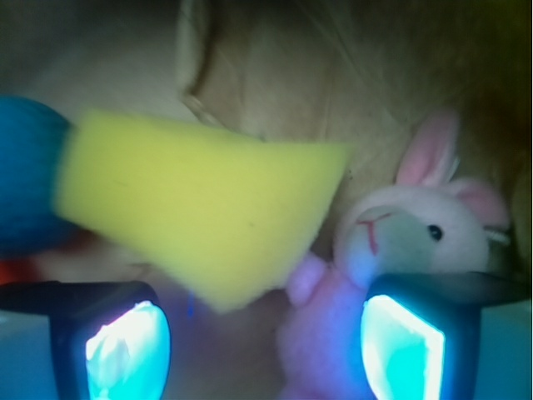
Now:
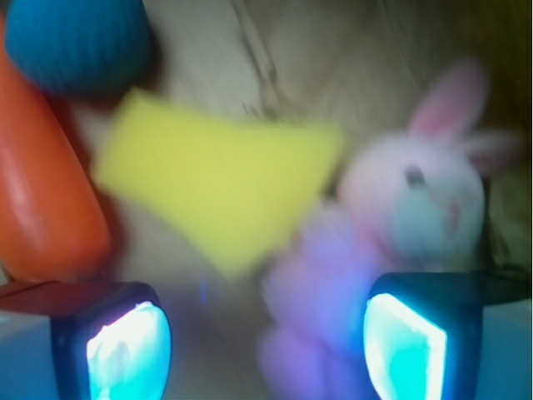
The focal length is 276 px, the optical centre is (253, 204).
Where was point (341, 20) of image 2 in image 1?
[310, 86]
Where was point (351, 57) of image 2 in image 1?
[331, 121]
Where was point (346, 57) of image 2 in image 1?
[325, 123]
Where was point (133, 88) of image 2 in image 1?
moved
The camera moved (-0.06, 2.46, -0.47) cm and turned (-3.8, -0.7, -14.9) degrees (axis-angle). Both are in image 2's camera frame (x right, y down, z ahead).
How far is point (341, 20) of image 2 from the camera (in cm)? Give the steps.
Same point in image 1: (310, 86)
Lens distortion: too large to triangulate
Depth ≈ 8.8 cm
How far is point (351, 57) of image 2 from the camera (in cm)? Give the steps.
Same point in image 1: (331, 121)
Lens distortion: small
Without the rotation = (331, 121) rotated by (3.8, 0.7, 14.9) degrees = (358, 125)
Shift in y = 125 - 57 = 68 px
Pixels from centre = 125 - 204 = -79 px
Depth = (focal length * move down - pixels from centre * move ahead) / shift = (276 * 2.46 - (-79) * (-0.47)) / 68 = (678.96 - 37.13) / 68 = 641.83 / 68 = 9.4 cm
